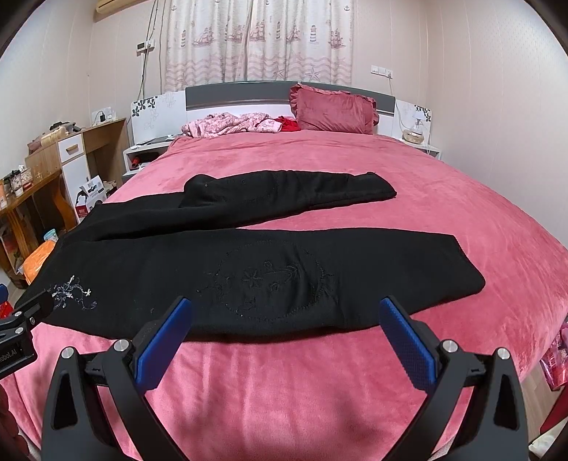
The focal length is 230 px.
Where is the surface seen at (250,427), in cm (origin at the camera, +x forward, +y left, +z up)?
(13.7, 3.0, -17.1)

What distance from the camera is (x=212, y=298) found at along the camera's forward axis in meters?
0.25

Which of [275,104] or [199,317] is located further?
[275,104]

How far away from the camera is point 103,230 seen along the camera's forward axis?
0.33 m

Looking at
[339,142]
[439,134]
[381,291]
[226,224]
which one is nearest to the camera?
[381,291]

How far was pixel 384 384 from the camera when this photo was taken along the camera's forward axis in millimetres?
167

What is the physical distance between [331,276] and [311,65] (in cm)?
189.9

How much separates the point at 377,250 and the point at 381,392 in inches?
8.25

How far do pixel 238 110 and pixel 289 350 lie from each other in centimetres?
180.0

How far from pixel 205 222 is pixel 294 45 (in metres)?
1.84

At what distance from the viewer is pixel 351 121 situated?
1.59m

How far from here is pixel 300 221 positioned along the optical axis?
407 mm

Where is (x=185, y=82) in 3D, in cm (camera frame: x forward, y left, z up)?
(143.6, 81.4, 123.2)

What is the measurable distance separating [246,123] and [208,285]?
1.47 m

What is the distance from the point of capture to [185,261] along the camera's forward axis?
0.973ft

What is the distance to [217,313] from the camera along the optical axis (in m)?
0.23

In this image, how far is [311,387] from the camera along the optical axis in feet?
0.57

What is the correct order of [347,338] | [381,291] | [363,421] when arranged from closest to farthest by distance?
[363,421] → [347,338] → [381,291]

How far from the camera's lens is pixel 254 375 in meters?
0.18

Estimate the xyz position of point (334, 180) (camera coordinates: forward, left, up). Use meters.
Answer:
(0.501, -0.115, 0.116)

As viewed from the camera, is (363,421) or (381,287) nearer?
(363,421)

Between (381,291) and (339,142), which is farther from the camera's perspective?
(339,142)

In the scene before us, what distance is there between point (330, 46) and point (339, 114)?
678 millimetres
